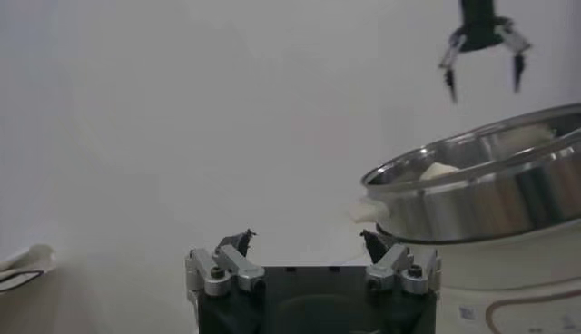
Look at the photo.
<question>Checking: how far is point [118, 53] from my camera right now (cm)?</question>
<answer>About 63.6 centimetres</answer>
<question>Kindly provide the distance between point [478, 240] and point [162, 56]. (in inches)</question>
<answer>About 26.3 inches</answer>
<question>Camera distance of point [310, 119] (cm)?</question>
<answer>About 69.9 centimetres</answer>
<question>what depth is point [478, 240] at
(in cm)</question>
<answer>About 29.2 centimetres</answer>
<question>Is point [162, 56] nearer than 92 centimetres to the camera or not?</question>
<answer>Yep</answer>
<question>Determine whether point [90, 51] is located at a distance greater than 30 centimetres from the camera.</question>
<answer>Yep</answer>
